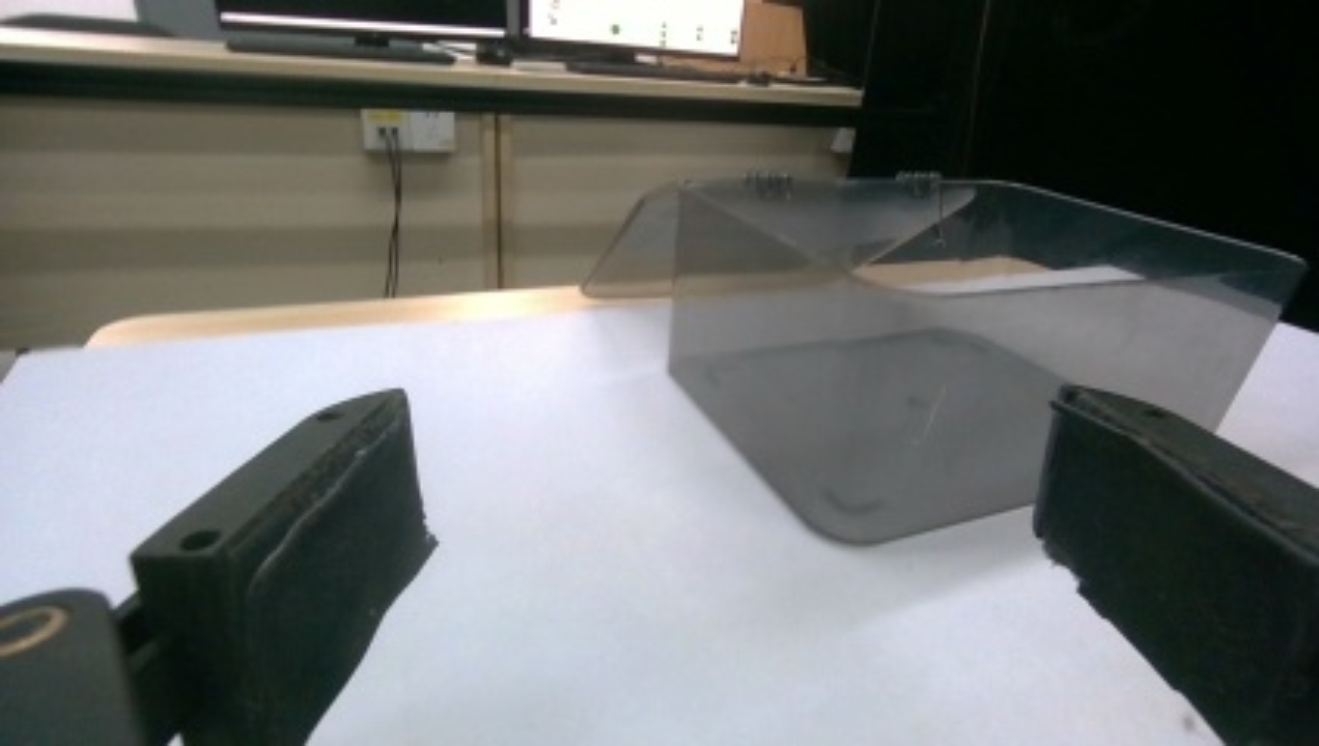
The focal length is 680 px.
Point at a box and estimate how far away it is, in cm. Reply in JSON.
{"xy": [950, 359], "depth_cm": 20.8}
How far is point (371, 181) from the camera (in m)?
1.31
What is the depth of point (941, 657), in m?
0.20
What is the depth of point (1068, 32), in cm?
131.7
